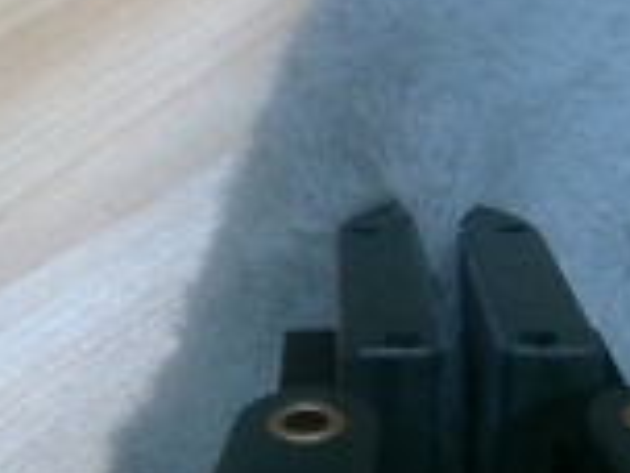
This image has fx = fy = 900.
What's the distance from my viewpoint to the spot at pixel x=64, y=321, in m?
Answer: 0.166 metres from the camera.
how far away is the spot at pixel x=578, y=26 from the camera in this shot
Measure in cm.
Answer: Looks like 16.7 centimetres.
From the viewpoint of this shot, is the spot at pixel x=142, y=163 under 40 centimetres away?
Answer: yes
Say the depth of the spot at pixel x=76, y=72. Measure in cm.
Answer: About 18.8 centimetres.
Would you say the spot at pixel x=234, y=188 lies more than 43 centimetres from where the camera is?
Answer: no
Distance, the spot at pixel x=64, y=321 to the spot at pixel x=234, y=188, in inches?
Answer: I get 1.6 inches.
